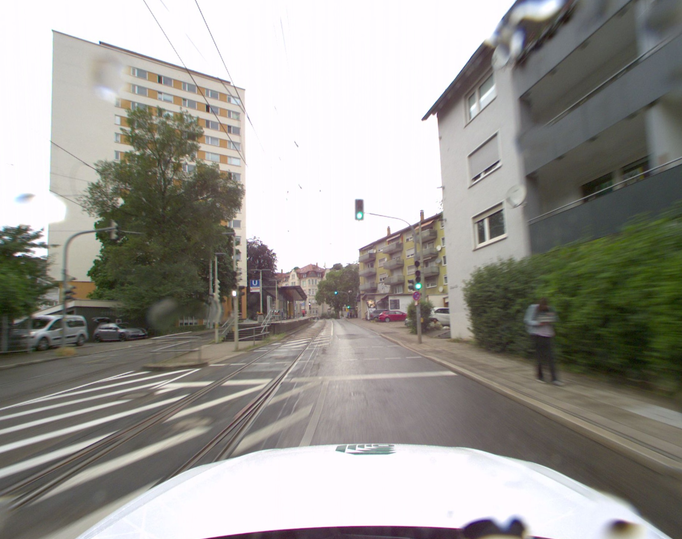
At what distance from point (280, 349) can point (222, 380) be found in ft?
23.2

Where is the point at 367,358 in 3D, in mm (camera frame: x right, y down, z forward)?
(864, 2842, 11312)

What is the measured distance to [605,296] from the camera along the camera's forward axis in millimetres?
5905

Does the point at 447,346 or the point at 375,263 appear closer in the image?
the point at 447,346

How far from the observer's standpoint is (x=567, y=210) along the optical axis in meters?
10.5

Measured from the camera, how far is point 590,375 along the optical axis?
21.2 ft

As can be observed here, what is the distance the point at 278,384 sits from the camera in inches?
297

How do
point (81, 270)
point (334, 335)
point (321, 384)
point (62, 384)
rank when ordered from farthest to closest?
1. point (81, 270)
2. point (334, 335)
3. point (62, 384)
4. point (321, 384)

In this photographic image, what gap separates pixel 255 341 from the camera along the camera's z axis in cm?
2071

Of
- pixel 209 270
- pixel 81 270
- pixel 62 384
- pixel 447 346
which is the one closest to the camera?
pixel 62 384

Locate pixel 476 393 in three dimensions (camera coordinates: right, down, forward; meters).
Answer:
(2.40, 2.16, 6.01)

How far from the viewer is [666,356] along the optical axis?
525cm

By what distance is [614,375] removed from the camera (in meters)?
6.38

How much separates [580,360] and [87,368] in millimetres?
14056

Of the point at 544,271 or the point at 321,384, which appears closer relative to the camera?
the point at 321,384

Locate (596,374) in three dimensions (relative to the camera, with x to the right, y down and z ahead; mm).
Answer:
(4959, 1995, 6490)

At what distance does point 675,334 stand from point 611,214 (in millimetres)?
5728

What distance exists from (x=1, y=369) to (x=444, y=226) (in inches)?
720

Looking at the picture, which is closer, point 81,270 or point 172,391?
point 172,391

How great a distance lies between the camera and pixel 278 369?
952cm

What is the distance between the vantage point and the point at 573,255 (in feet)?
23.8

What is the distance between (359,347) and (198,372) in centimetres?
670

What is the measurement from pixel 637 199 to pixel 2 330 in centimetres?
2307
